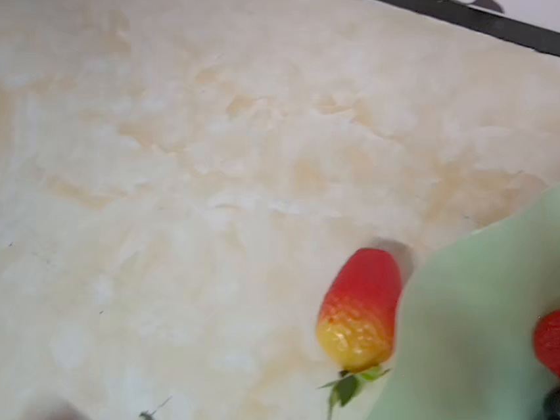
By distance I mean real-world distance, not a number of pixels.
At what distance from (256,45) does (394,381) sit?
251 millimetres

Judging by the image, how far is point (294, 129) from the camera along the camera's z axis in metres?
0.291

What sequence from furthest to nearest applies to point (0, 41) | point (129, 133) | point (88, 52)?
point (0, 41) → point (88, 52) → point (129, 133)

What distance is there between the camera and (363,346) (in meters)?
0.194

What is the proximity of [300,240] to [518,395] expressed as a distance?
5.32 inches

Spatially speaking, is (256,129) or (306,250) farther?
(256,129)

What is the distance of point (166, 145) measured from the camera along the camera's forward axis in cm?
30.9

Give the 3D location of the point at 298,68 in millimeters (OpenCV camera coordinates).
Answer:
(15, -92, 311)

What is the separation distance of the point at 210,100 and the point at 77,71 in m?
0.111

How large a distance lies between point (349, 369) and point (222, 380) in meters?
0.072

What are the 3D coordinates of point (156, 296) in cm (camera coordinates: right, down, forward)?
(-6.7, 4.6, 26.5)

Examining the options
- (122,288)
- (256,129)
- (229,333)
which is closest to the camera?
(229,333)

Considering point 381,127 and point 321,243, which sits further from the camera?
point 381,127

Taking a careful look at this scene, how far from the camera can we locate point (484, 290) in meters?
0.172

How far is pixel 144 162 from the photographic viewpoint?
0.308 metres

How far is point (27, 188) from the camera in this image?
0.321 metres

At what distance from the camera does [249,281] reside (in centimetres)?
25.4

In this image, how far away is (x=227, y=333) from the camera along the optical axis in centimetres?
24.5

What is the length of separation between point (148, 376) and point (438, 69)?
24.5 centimetres

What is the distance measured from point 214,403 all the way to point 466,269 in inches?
5.59

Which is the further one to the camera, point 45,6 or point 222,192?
point 45,6

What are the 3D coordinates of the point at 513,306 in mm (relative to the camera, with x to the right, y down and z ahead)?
(103, 40, 179)

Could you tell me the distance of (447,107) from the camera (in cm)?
26.9
